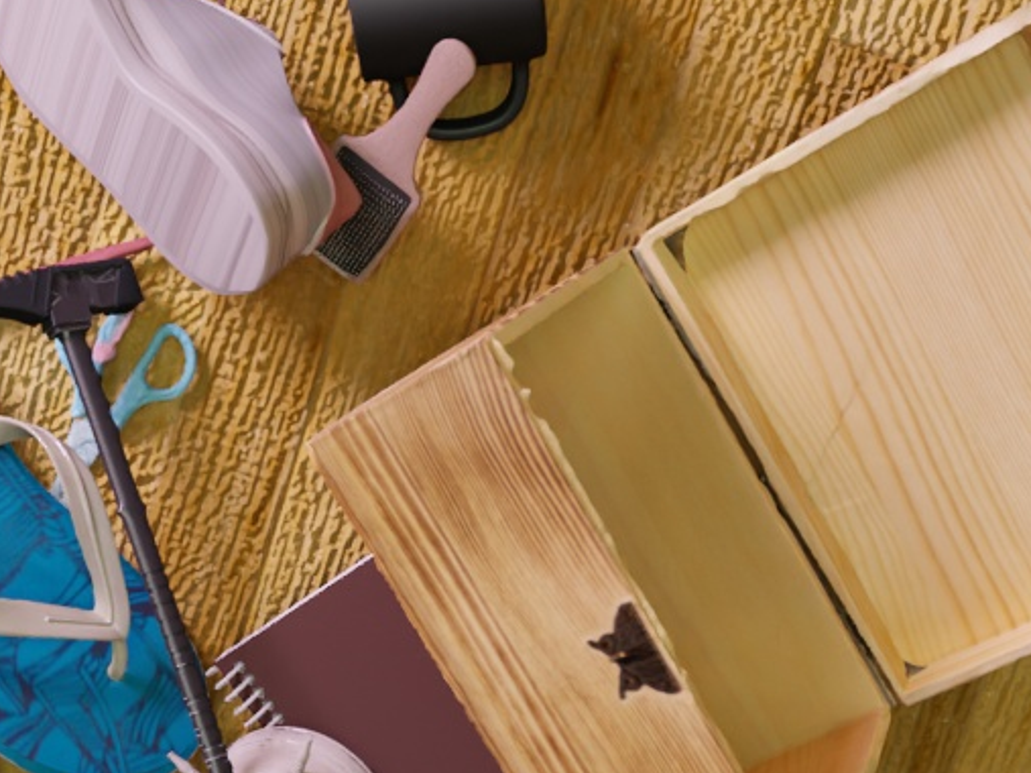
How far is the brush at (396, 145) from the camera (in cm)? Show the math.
Edges: (444, 39), (343, 278)
Actual size across the view ~ 12.1 cm
Size in pixels = sqrt((444 - 343)**2 + (278 - 39)**2) = 259 px
Focal length ~ 1870 px
Distance from the camera = focal length * actual size / size in pixels = 1870 * 12.1 / 259 = 87.4 cm
